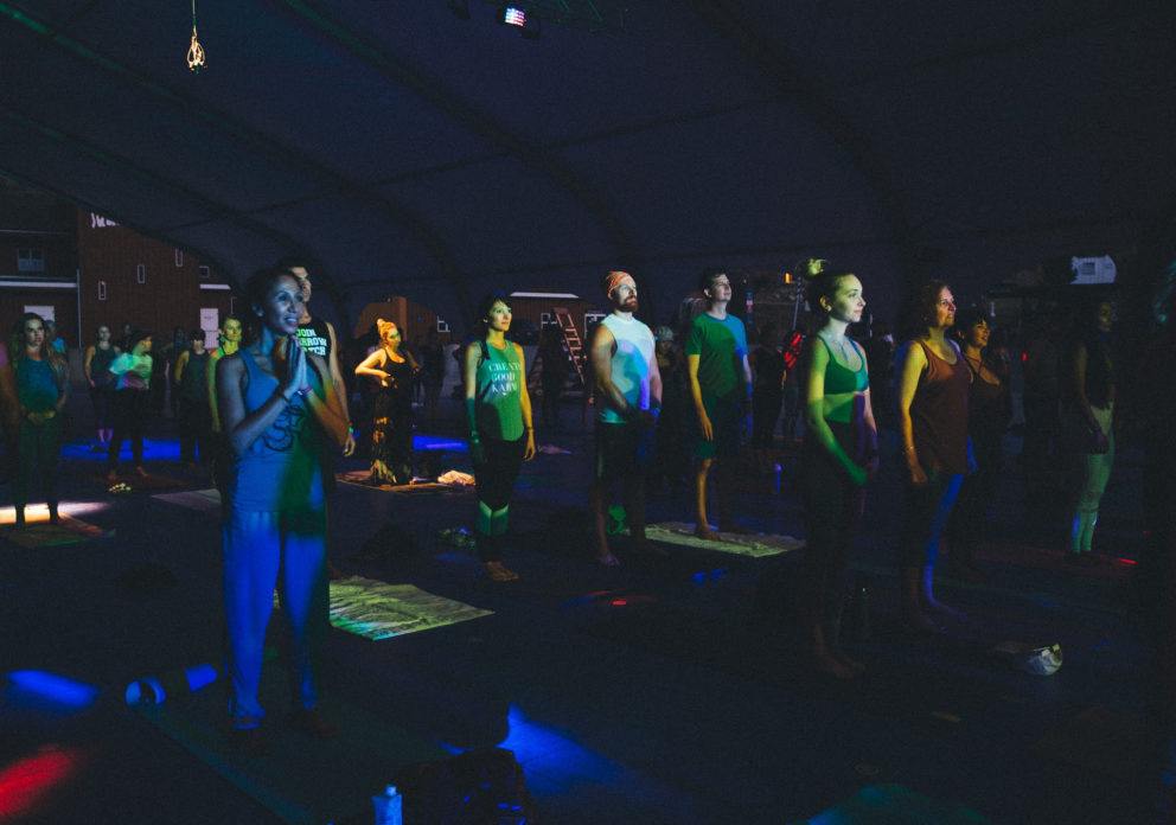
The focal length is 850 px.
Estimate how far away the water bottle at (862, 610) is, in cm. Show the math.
Endpoints: (861, 581), (861, 639)
True size ~ 32.6 cm
Apparent size = 639 - 581 = 58 px
Distance from the camera = focal length * true size / apparent size = 850 * 32.6 / 58 = 477.8 cm
